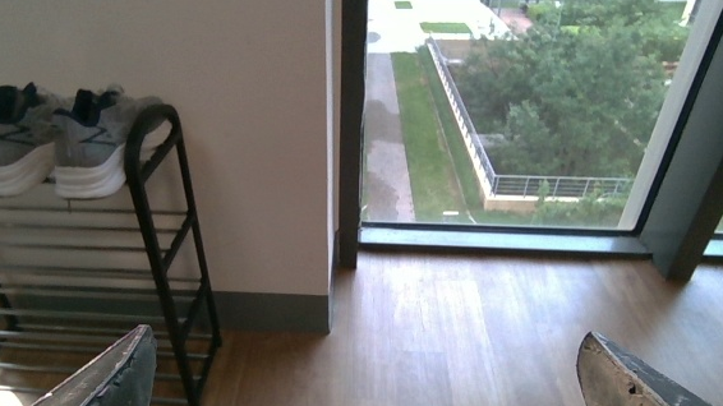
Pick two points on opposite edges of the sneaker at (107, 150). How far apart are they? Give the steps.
True size: about 14.5 cm
Opposite edges: (107, 91), (107, 195)
Apparent size = 195 - 91 = 104 px
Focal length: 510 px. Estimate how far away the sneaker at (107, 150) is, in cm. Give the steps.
Depth = focal length * true size / apparent size = 510 * 14.5 / 104 = 71.1 cm
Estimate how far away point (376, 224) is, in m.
1.369
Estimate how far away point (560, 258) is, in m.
1.392
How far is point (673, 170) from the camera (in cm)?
125.6
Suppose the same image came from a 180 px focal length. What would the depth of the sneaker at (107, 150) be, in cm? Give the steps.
Depth = focal length * true size / apparent size = 180 * 14.5 / 104 = 25.1 cm
